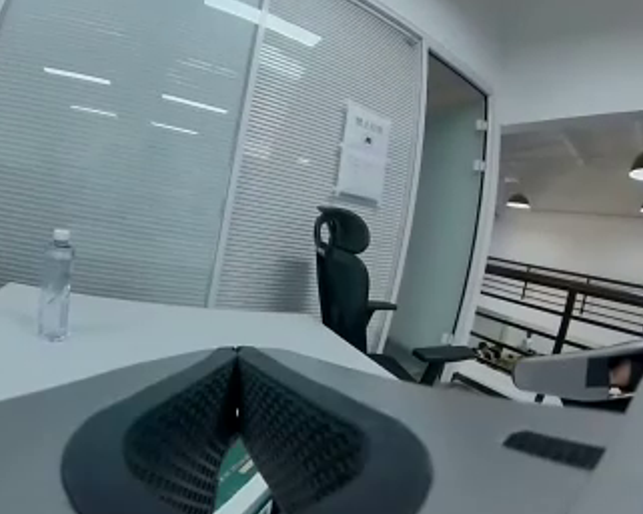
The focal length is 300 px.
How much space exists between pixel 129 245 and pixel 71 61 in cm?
75.6

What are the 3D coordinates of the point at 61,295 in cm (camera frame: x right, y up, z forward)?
(-49.7, -9.7, 45.5)

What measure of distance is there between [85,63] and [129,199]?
1.849 feet

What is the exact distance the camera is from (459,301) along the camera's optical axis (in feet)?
7.993

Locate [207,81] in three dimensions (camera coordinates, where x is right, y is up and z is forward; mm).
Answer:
(-430, 708, 1016)

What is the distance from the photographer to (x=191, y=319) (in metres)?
0.806

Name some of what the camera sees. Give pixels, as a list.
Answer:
- green pack [245, 503]

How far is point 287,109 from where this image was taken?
125.0 centimetres

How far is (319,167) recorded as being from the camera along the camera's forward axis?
1402 millimetres

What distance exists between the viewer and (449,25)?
1846mm

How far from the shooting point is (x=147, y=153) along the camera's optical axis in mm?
944

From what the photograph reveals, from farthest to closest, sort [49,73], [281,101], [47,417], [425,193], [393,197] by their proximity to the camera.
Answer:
[425,193] > [393,197] > [281,101] > [49,73] > [47,417]

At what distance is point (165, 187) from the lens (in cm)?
101.1

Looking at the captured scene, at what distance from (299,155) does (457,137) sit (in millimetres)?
1656

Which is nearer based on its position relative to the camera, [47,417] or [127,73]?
[47,417]

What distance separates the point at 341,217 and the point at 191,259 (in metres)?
0.607

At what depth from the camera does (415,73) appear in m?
1.704

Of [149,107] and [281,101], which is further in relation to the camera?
[281,101]
